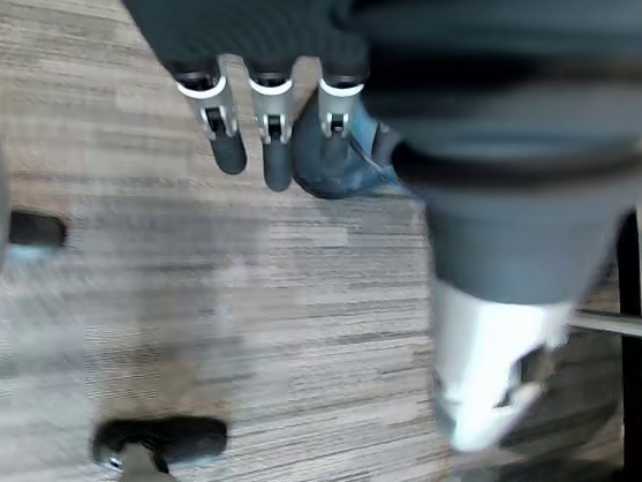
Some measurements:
the point at (448, 190) depth estimate (cm)	6.7
the point at (90, 280) observed depth (cm)	51.3
the point at (503, 166) observed depth (cm)	6.1
the point at (173, 464) range from camera (cm)	51.7
